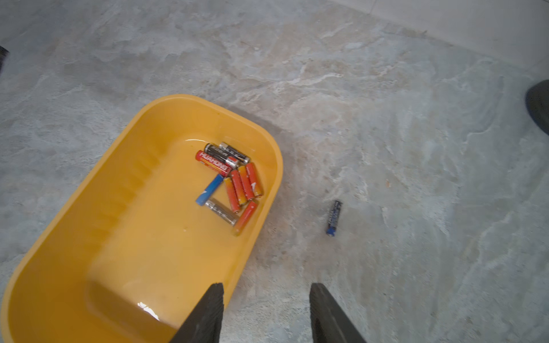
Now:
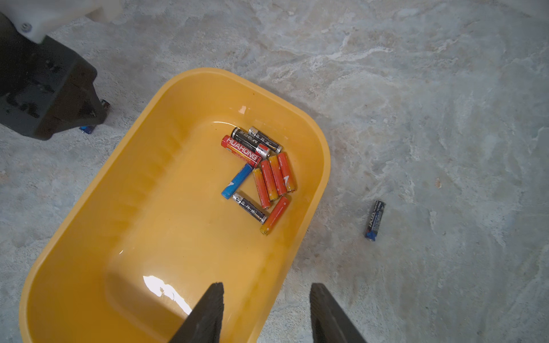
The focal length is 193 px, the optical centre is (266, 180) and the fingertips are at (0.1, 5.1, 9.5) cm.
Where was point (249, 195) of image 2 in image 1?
[220, 201]
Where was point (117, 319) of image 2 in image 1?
[96, 324]
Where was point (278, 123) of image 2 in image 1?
[245, 137]
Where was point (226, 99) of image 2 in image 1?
[198, 119]
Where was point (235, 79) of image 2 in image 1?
[203, 102]
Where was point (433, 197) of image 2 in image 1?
[384, 195]
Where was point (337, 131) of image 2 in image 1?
[298, 143]
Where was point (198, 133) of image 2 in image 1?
[174, 149]
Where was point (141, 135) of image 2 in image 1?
[121, 151]
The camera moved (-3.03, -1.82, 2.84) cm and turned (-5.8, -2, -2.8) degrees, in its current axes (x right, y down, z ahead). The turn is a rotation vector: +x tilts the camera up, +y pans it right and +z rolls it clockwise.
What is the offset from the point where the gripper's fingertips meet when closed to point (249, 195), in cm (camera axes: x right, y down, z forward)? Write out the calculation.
In image 1: (220, 201)
Lens distortion: small
With the camera's turn undone = (220, 201) rotated by (5.8, 2, 2.8) degrees = (227, 179)
Shift in x = 227 - 249 = -22 px
Pixels from centre = 227 - 266 = -39 px
Depth = (focal length · move right - pixels from centre · move ahead) / shift = (193 · (-3.03) - (-39) · 2.84) / (-22) = (-584.79 - (-110.76)) / (-22) = -474.03 / (-22) = 21.5 cm
Right of the camera ≈ -1.9 cm
Down from the camera ≈ 1.5 cm
Offset = (right, down, depth) - fingertips = (-1.9, 1.5, 21.5) - (0.1, 5.1, 9.5) = (-2.0, -3.6, 12.0) cm
Would the fingertips close on that exact spot? no
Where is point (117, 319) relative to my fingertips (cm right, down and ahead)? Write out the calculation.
In image 1: (96, 324)
Lens distortion: small
With the camera's turn undone = (96, 324) rotated by (5.8, 2, 2.8) degrees = (112, 285)
Shift in y = 285 - 319 = -34 px
Pixels from centre = 285 - 180 = 105 px
Depth = (focal length · move down - pixels from centre · move ahead) / shift = (193 · (-1.82) - 105 · 2.84) / (-34) = (-351.26 - 298.2) / (-34) = -649.46 / (-34) = 19.1 cm
Right of the camera ≈ -14.8 cm
Down from the camera ≈ 12.8 cm
Offset = (right, down, depth) - fingertips = (-14.8, 12.8, 19.1) - (0.1, 5.1, 9.5) = (-14.9, 7.7, 9.6) cm
Would the fingertips close on that exact spot? no
